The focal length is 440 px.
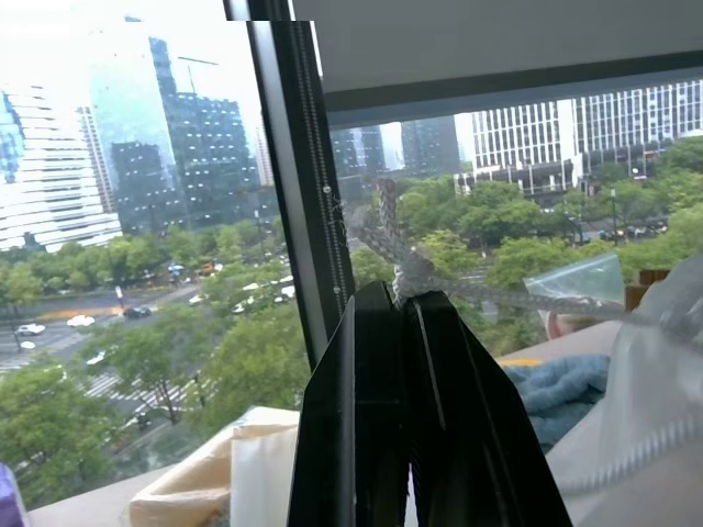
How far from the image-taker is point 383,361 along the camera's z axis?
6.8cm

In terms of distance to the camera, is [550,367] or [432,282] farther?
[550,367]

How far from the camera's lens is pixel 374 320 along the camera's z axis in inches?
3.01

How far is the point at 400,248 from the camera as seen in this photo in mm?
88

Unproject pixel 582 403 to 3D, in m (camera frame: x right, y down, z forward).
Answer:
(0.195, 0.117, 0.362)

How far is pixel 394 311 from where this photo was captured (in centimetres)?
7.9

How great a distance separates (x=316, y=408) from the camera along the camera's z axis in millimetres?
65

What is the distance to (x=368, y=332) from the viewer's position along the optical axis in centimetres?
7.4

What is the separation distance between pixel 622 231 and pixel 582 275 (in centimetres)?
13.7

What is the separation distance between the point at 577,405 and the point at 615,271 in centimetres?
86.1

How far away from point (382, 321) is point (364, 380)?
0.013 metres

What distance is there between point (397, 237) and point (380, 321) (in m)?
0.015

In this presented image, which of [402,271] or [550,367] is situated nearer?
[402,271]

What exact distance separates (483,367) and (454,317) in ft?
0.034

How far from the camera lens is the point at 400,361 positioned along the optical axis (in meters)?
0.069

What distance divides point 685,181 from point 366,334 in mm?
1288

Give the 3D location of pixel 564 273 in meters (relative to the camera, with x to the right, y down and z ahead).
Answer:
(0.521, 0.022, 1.054)

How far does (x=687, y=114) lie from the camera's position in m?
0.995

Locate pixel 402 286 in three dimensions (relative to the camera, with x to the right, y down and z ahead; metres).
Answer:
(0.011, 0.004, 0.090)

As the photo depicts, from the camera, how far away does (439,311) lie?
0.077 metres
